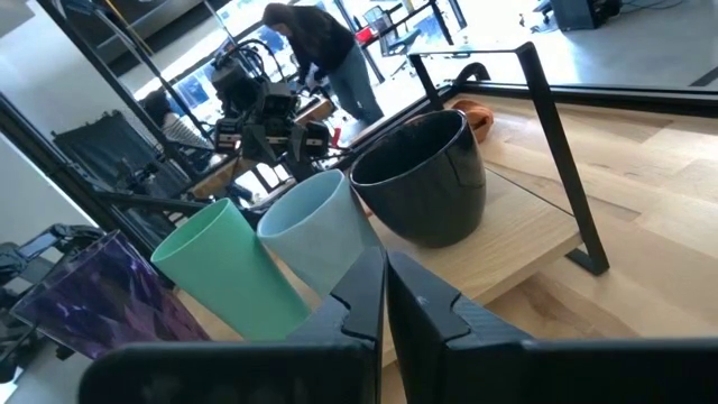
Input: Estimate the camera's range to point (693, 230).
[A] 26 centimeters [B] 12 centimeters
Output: A
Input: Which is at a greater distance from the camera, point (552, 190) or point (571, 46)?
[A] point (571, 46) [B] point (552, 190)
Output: A
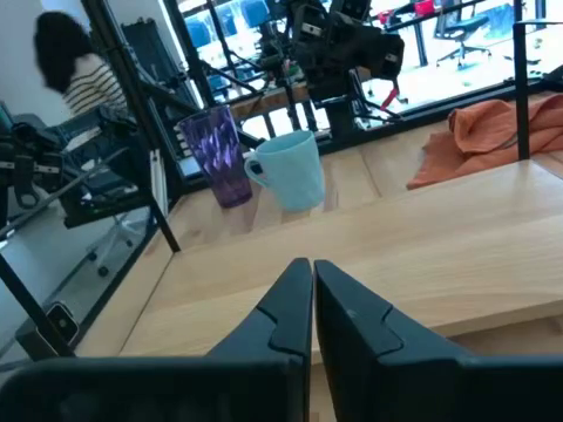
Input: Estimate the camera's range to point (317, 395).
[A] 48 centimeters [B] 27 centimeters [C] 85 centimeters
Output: B
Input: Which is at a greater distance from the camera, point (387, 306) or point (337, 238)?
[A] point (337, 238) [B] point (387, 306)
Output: A
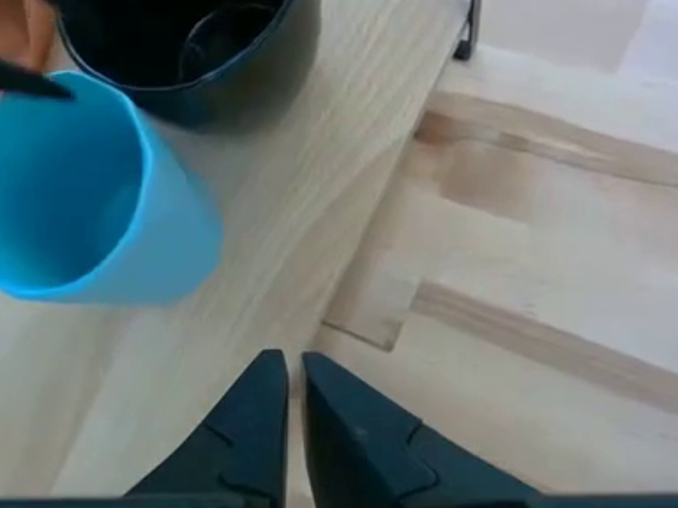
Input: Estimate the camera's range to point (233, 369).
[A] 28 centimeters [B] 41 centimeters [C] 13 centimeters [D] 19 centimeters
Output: A
